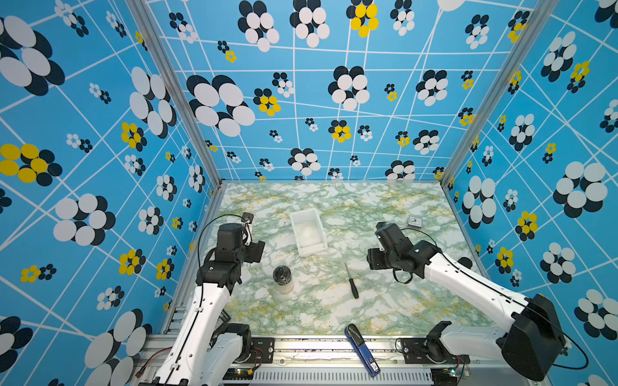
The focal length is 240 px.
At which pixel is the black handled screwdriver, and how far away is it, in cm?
(350, 279), 89.4 cm
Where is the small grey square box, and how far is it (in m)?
(416, 221), 1.042 m
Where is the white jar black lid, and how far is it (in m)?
(282, 275), 0.798 m
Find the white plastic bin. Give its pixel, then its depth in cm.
(310, 234), 102.8 cm
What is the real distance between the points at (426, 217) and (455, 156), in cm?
32.4
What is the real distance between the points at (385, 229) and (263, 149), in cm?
72.5
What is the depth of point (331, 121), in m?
1.014
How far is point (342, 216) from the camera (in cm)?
108.8
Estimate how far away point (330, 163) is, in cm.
118.7
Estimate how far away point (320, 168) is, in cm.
120.6
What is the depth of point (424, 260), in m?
0.552
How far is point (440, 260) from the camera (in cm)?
54.4
